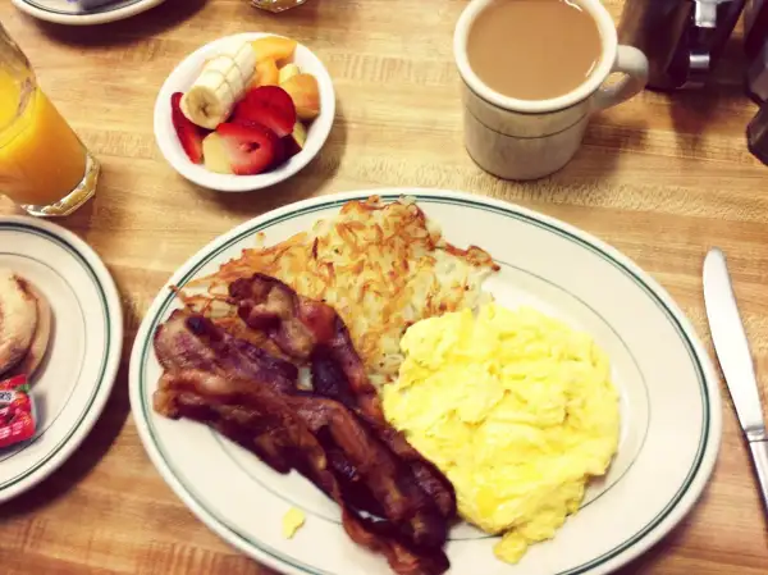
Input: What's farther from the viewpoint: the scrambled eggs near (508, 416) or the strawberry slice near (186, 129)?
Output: Probably the strawberry slice.
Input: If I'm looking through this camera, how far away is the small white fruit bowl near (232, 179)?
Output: 60.5 centimetres from the camera.
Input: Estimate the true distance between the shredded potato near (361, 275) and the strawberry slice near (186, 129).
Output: Straight line: 14.1 centimetres.
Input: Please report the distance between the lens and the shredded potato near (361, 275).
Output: About 57.7 centimetres.
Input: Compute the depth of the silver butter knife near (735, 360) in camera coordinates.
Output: Maybe 55.3 centimetres.
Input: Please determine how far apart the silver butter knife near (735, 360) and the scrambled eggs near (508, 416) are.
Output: I get 12.4 centimetres.
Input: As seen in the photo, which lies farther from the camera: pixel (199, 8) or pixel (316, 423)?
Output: Pixel (199, 8) is more distant.
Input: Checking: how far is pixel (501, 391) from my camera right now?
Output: Around 54.1 centimetres.
